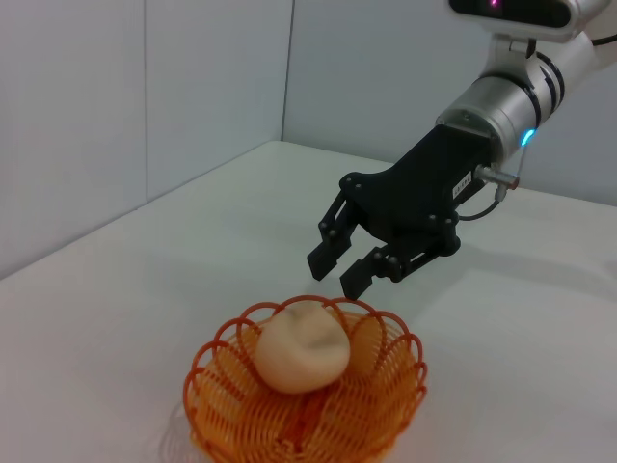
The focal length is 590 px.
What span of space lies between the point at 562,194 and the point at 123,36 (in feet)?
2.092

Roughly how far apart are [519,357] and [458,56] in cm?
48.4

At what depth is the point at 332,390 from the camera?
0.389m

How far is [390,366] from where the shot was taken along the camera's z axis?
0.402 m

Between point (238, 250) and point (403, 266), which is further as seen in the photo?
point (238, 250)

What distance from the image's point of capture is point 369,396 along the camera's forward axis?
38.9 centimetres

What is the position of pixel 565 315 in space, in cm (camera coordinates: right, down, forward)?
(24.0, 7.5, 54.0)

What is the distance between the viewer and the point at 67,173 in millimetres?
528

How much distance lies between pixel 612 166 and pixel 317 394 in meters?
0.636

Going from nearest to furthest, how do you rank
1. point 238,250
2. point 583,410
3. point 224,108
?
point 583,410 < point 238,250 < point 224,108

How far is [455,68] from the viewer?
81.8 cm

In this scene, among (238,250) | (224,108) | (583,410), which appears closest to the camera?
(583,410)

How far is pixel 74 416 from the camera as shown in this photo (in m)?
0.361

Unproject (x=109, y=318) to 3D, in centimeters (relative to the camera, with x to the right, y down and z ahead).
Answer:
(-14.9, 6.6, 45.7)

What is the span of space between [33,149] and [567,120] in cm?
67.7

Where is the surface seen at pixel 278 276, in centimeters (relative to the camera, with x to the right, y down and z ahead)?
(-2.2, 3.9, 54.6)

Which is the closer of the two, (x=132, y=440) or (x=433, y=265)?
(x=132, y=440)

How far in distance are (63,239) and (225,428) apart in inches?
11.31

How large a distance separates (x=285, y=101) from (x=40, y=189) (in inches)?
19.52

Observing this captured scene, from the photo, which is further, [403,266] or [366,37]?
[366,37]

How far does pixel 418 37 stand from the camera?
0.817 m

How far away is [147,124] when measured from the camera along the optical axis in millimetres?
616

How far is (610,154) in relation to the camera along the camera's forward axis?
0.815 meters
